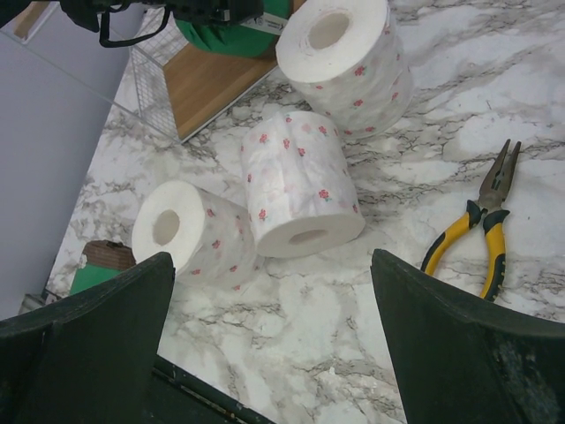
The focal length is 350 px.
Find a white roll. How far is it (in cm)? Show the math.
Pixel: (340, 55)
Edges: (291, 82), (402, 49)
Size in the image = sqrt((402 - 291)^2 + (82 - 49)^2) = 116 px
True size ≈ 11.0 cm
Depth = focal length * true size / size in the image = 350 * 11.0 / 116 = 33.2 cm
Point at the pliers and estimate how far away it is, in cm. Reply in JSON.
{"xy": [495, 187], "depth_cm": 30.6}
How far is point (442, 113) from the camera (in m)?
0.361
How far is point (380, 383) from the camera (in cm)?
32.2
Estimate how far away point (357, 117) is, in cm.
36.2
